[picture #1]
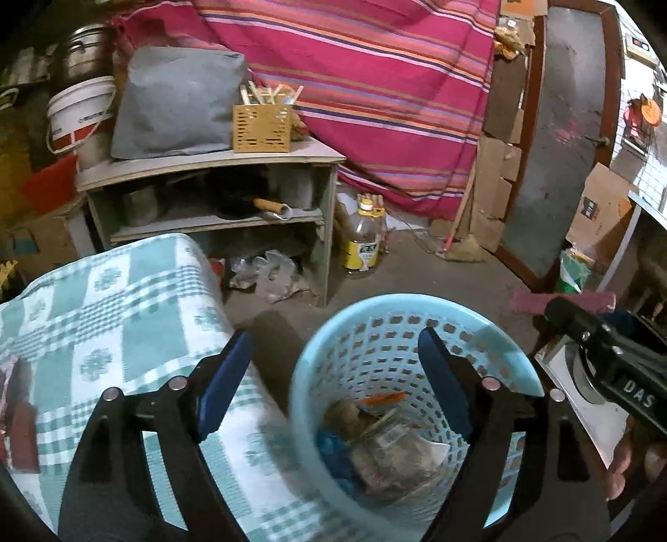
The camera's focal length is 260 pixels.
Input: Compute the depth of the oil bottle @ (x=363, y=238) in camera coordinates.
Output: I'd say 104.1 centimetres.
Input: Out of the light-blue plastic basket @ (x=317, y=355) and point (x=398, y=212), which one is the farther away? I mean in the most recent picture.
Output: Point (x=398, y=212), by depth.
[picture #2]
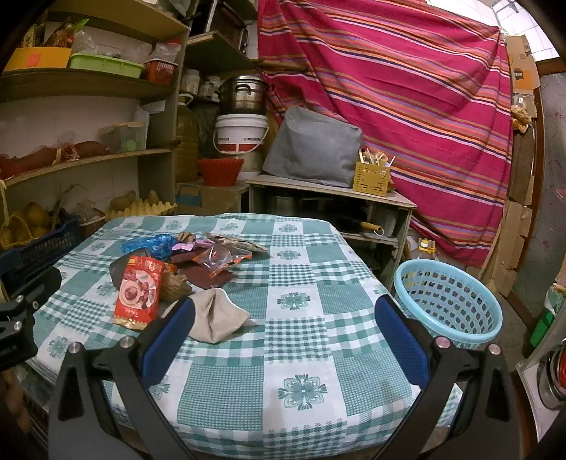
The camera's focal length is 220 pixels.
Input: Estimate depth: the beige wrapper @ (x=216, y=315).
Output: That's 25.0 centimetres.
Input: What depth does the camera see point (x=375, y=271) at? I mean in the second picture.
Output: Maybe 114.2 centimetres.
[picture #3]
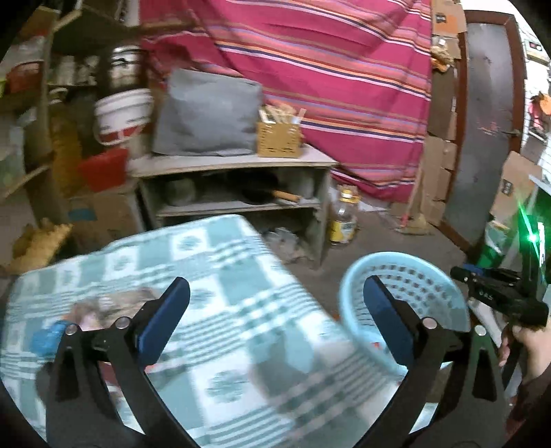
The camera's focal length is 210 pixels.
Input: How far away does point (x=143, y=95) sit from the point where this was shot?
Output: I'd say 70.3 centimetres.
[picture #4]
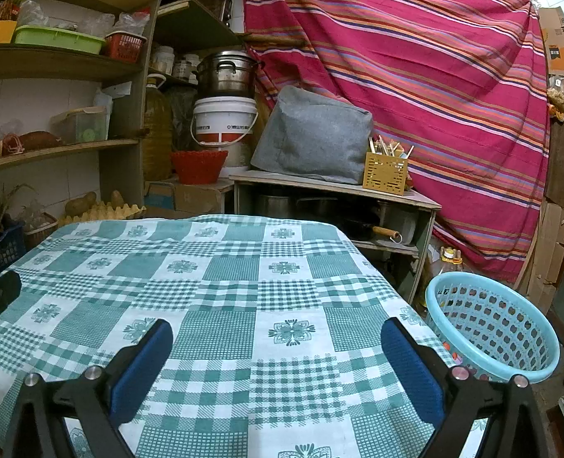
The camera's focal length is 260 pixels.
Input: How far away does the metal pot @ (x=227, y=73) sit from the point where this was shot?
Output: Roughly 95.2 centimetres.
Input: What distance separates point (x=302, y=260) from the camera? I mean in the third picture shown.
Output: The depth is 111.5 centimetres.
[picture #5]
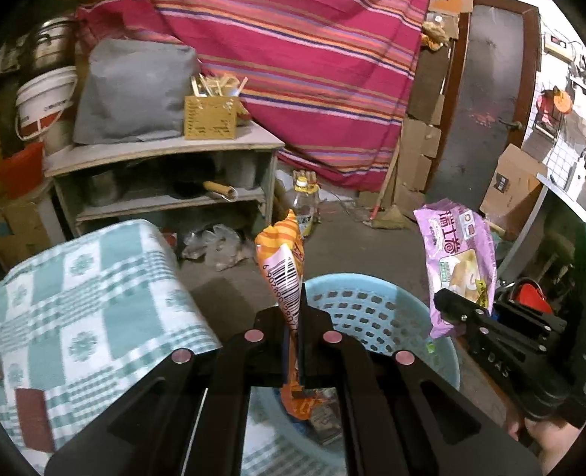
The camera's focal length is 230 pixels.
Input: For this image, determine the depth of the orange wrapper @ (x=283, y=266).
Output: Depth: 9.5 centimetres.
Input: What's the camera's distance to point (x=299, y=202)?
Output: Depth: 105.5 centimetres.
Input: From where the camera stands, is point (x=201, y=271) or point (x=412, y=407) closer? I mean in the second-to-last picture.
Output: Point (x=412, y=407) is nearer the lens.
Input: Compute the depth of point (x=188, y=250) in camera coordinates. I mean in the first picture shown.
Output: Its depth is about 34.3 centimetres.
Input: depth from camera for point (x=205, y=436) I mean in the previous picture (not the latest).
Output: Somewhere near 12.9 centimetres.
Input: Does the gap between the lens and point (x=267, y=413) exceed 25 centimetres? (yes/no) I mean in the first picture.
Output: No.
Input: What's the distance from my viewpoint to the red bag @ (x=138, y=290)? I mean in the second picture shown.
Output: About 24.1 centimetres.
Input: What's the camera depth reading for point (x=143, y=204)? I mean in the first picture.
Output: Roughly 62.5 centimetres.
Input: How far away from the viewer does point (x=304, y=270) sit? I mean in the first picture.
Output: Maybe 101.9 centimetres.
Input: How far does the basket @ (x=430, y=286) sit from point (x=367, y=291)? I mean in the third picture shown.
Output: They're about 36.5 centimetres apart.
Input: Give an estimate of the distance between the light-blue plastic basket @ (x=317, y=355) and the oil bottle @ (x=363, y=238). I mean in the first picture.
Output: That's roughly 86.7 centimetres.
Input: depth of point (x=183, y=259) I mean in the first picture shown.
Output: 32.0 centimetres from the camera.
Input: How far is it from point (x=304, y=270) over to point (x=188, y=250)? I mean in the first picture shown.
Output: 68.5 centimetres
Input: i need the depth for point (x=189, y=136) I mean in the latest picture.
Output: That's 57.8 centimetres.
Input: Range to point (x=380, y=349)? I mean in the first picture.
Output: Around 30.7 centimetres.
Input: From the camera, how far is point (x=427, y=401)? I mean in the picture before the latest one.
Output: Maybe 6.0 centimetres.
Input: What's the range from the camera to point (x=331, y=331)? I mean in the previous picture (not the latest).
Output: Depth: 25.4 centimetres.
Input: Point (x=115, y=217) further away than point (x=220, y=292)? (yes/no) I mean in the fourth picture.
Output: Yes.
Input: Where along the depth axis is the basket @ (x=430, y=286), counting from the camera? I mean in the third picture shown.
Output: The camera is 33.4 centimetres from the basket @ (x=430, y=286).
